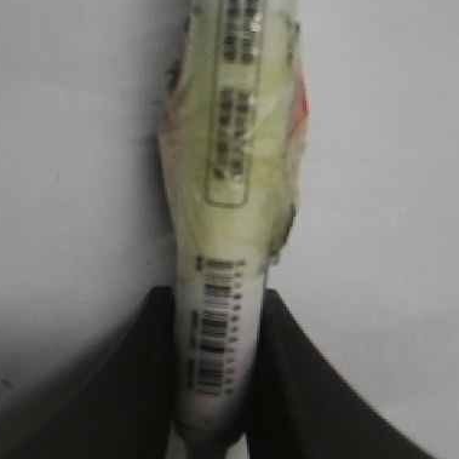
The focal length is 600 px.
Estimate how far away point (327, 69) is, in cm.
10.7
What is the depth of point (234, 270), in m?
0.087
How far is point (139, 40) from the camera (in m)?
0.101
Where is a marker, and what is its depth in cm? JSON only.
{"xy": [234, 118], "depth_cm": 8.2}
